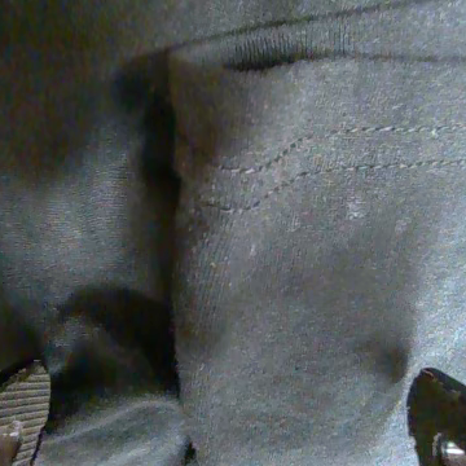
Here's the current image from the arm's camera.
Question: What's the fingertip-to-target distance if the target is the black fabric near column 392, row 214?
Answer: about 2.1 inches

